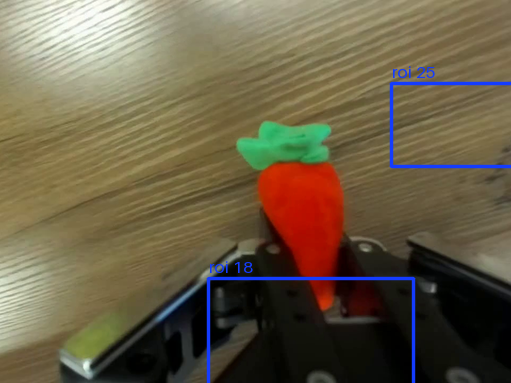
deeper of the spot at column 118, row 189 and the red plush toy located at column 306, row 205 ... the spot at column 118, row 189
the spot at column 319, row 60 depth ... 0.21m
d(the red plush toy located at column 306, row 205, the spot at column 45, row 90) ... 0.16m
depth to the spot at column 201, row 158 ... 0.22m
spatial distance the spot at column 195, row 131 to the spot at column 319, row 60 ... 0.08m
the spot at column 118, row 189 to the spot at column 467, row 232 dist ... 0.20m
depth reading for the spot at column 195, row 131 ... 0.22m
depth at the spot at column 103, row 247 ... 0.23m
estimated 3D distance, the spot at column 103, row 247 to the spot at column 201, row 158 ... 0.08m
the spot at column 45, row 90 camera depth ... 0.21m
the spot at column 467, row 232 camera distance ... 0.23m
